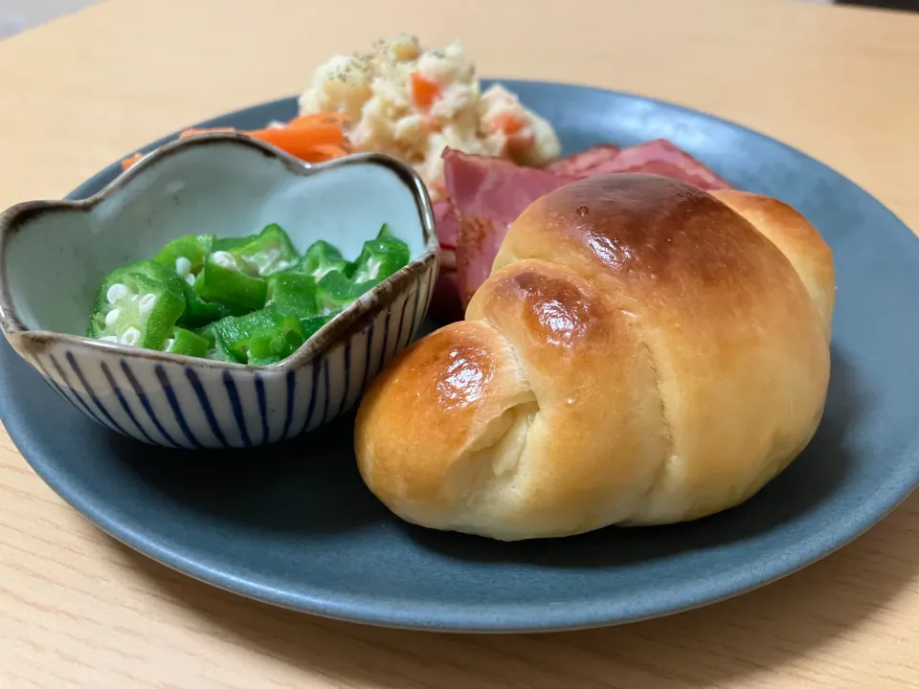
Question: Looking at the picture, what's the actual width of the bread roll? Give it in millimetres. Tell me briefly.
Answer: Measured across, the bread roll comes to 72 millimetres.

Question: Measure longest side of the bread roll. Give it in millimetres. Tell me briefly.
Answer: Judging from the image, the bread roll is about 105 millimetres long.

Question: How far off is the bread roll from whoever took this picture? Give it in millimetres. Tell me briefly.
Answer: In camera coordinates, the bread roll has a depth of 250 millimetres.

